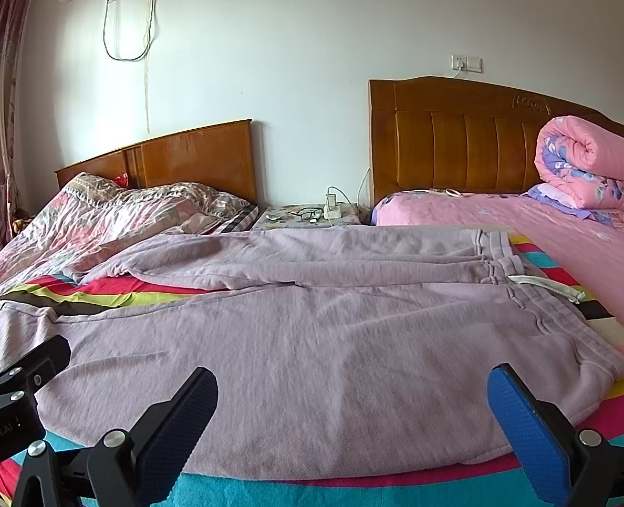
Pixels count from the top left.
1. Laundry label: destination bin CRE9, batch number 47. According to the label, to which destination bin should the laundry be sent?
Bin CRE9
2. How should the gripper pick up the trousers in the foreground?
It should pinch a fold of the fabric gently and lift slowly, so that the garment does not snag or bunch up.
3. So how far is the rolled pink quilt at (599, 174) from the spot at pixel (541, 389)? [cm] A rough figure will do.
134 cm
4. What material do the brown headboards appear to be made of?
Wood
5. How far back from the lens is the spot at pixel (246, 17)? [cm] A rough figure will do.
143 cm
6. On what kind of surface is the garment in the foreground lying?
It is lying on a multicoloured striped cloth.
